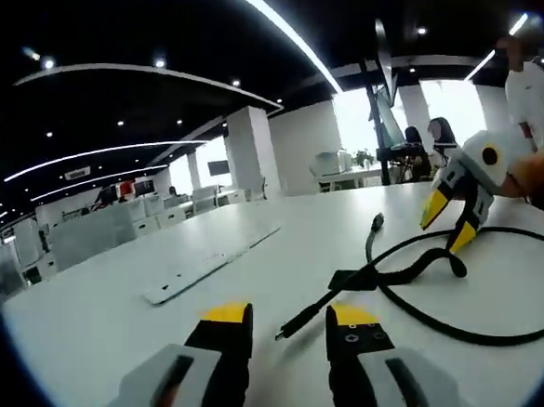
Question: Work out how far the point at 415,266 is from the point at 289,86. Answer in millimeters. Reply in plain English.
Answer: The straight-line distance between the point at 415,266 and the point at 289,86 is 4603 millimeters.

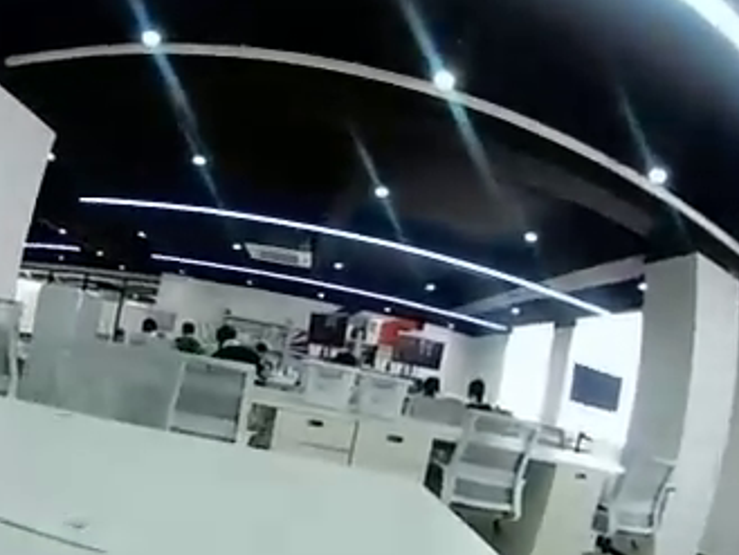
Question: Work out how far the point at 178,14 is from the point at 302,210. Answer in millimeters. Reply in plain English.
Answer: The straight-line distance between the point at 178,14 and the point at 302,210 is 2954 millimeters.

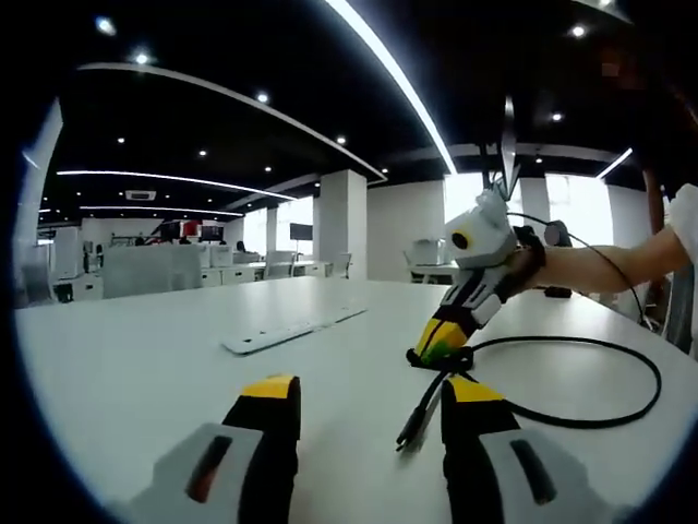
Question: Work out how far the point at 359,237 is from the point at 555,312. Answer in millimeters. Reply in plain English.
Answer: The straight-line distance between the point at 359,237 and the point at 555,312 is 4436 millimeters.

